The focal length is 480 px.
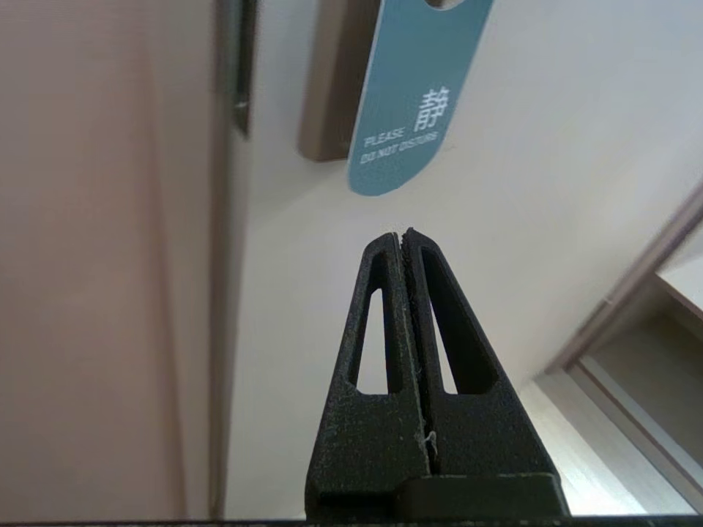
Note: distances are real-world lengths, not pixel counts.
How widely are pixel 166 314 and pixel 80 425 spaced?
16.5 centimetres

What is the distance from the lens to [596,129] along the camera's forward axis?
539 mm

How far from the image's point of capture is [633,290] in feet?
3.57

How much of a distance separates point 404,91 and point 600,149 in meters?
0.42

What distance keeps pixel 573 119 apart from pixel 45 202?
0.49 m

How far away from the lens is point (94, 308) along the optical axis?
394 millimetres

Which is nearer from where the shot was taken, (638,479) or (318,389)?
(318,389)

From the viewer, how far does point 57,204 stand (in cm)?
32.2

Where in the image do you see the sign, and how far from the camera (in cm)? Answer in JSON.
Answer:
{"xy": [411, 110], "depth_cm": 27.7}

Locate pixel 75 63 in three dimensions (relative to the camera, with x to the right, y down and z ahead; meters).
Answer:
(-0.157, -0.114, 0.274)

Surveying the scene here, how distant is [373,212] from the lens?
432 millimetres

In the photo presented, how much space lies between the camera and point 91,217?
1.115 feet

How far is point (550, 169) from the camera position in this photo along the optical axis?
0.55 m

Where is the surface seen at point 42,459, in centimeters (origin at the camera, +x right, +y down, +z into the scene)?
(-31.6, 20.1, 48.6)

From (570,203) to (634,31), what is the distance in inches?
9.11

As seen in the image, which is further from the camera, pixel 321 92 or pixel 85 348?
pixel 85 348

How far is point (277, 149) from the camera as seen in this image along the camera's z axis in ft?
1.10

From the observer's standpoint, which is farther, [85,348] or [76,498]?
[76,498]
